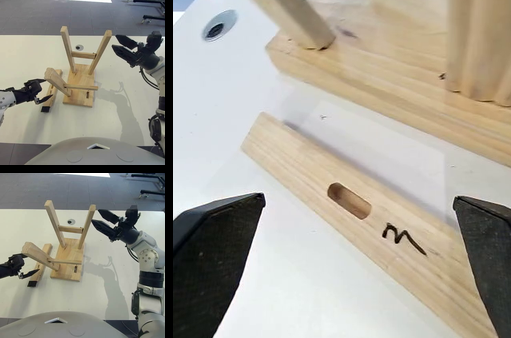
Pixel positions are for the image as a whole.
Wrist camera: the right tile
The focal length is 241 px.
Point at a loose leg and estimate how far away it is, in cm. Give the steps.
Location: (381, 219)
Edge pixels: (365, 254), (411, 201)
Apparent span = √((411 − 365)² + (254 − 201)²) = 70 px
Real span ≈ 3.6 cm
Depth = focal length × real span / apparent span = 241 × 3.6 / 70 = 12.4 cm
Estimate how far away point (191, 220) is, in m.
0.064
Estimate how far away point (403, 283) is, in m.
0.112
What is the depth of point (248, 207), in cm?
8.6
